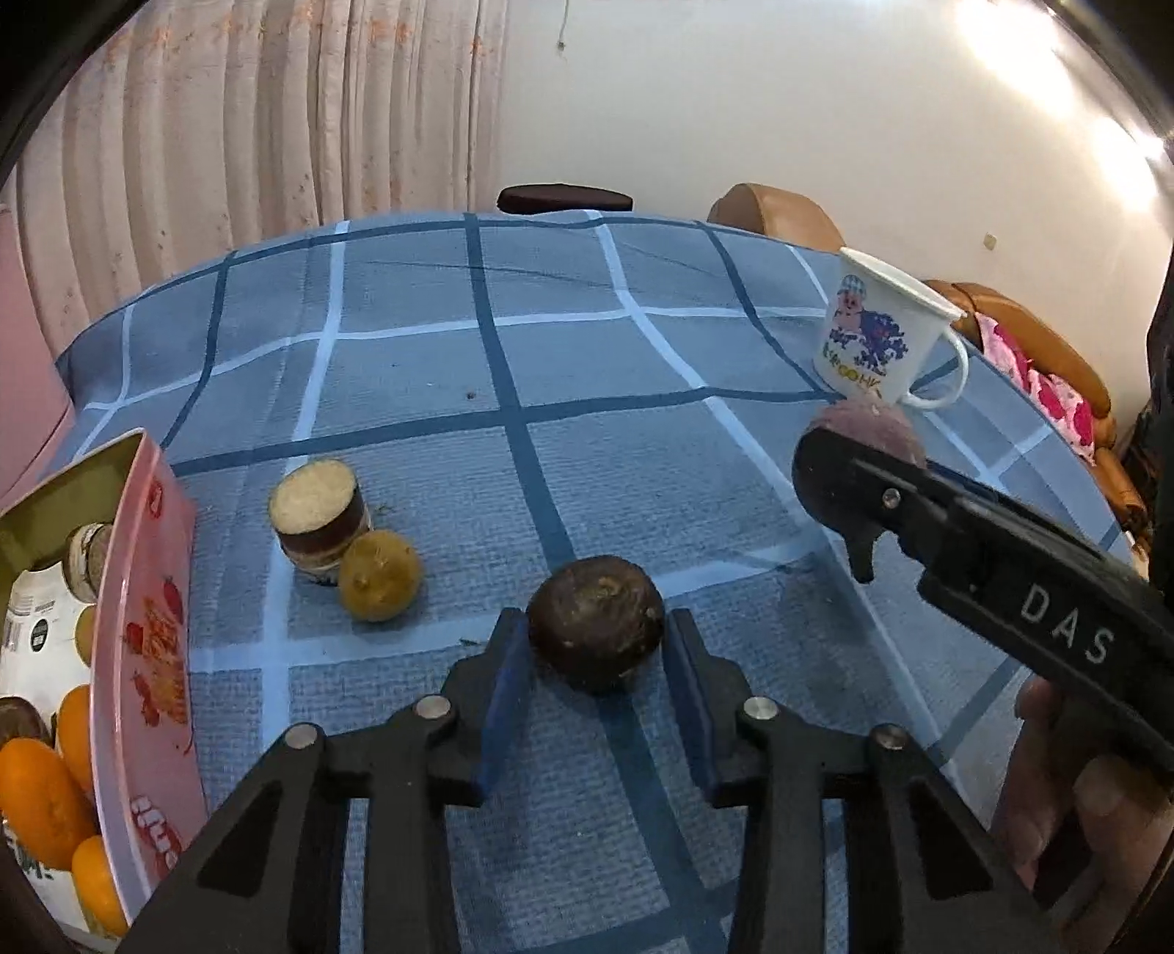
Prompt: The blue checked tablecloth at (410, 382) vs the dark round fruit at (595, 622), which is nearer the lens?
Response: The dark round fruit.

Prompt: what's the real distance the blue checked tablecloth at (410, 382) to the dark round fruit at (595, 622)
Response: 16.8 centimetres.

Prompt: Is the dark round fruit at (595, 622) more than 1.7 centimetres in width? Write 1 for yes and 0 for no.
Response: 1

